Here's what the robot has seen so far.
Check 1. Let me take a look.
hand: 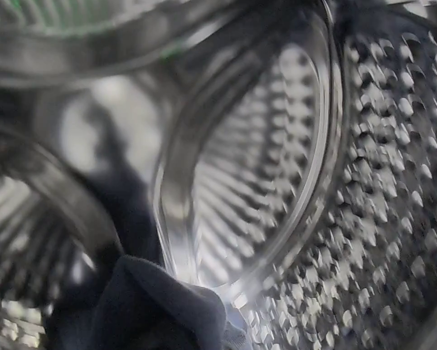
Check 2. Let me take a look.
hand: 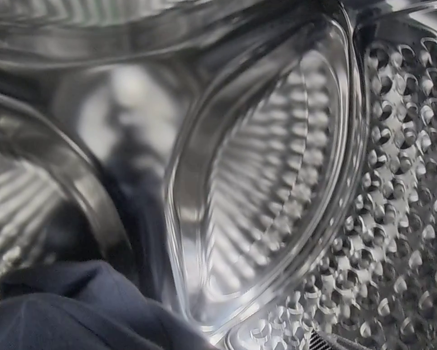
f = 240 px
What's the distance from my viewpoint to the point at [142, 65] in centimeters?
about 16.1 cm
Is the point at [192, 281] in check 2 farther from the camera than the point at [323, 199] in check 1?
no
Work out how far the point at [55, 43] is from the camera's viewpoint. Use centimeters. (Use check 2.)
about 13.9 cm
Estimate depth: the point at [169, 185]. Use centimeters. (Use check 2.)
about 18.1 cm
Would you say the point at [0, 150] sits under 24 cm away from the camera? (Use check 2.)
yes
